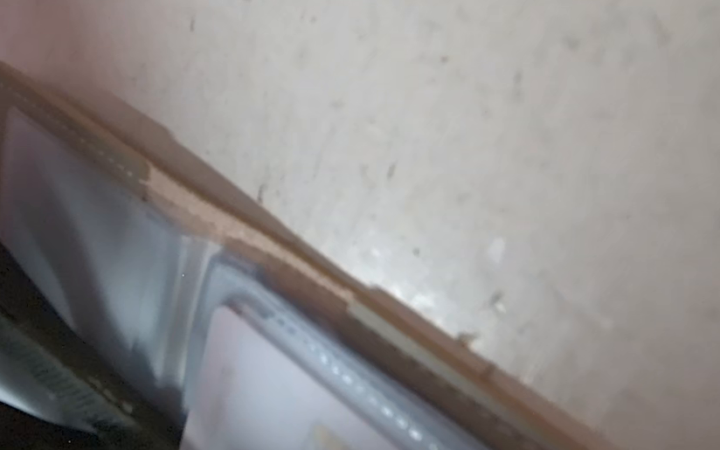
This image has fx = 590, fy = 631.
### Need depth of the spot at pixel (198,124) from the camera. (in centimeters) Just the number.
9.8

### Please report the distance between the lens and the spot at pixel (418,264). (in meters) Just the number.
0.083

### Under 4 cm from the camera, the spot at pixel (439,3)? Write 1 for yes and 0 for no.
0

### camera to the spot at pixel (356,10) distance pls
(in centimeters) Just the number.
7.9

